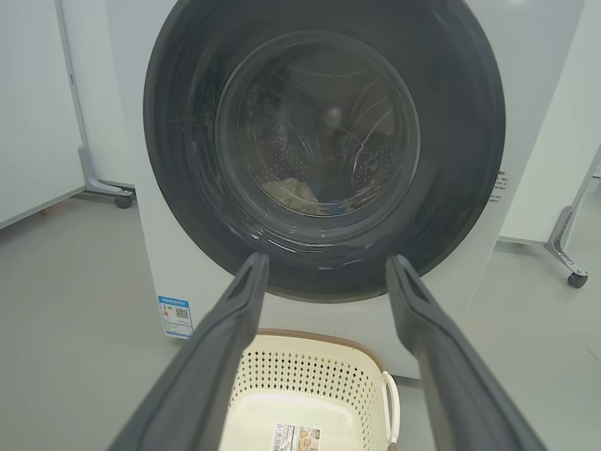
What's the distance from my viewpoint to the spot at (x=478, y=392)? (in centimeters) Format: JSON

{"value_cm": 5.8}

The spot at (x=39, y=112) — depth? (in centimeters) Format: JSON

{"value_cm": 109.8}

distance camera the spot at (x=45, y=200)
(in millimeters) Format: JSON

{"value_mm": 1186}

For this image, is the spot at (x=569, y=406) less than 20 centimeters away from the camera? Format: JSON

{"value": false}

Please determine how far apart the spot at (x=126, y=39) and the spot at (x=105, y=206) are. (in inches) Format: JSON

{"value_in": 43.3}

